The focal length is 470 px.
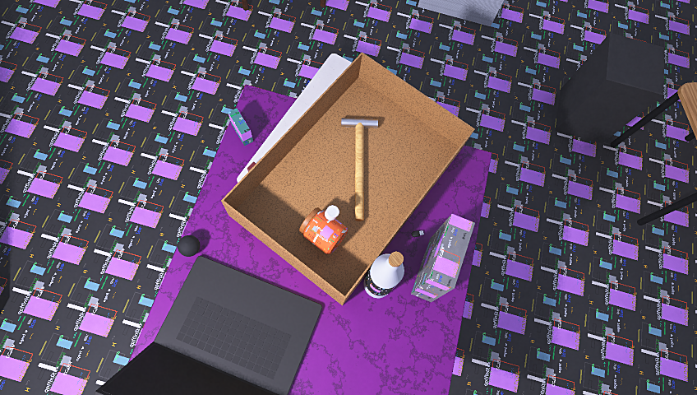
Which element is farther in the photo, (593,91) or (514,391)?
(593,91)

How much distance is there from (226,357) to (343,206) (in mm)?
500

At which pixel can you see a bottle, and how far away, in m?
(384, 275), 1.060 m

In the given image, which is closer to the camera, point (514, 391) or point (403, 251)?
point (403, 251)

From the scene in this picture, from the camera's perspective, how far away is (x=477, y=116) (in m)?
2.188

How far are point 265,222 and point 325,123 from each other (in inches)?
14.06

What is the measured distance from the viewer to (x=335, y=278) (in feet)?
4.150

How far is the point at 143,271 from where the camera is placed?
182.9 centimetres

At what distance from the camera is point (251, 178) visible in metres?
1.269

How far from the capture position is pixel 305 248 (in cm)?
128.7

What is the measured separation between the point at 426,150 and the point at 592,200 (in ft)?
3.540

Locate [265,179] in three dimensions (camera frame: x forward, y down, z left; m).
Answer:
(1.350, -0.051, 0.237)

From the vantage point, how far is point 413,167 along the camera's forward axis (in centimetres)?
139.8

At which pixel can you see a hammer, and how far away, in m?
(359, 160), 1.365 m

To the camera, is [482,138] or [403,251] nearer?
[403,251]

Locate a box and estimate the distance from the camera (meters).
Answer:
[443, 258], 1.078 meters

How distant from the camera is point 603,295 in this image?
1931 mm

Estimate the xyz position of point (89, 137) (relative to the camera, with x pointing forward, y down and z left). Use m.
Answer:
(2.009, -0.258, 1.108)

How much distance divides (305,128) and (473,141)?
40.72 inches

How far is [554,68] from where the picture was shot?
2.317m
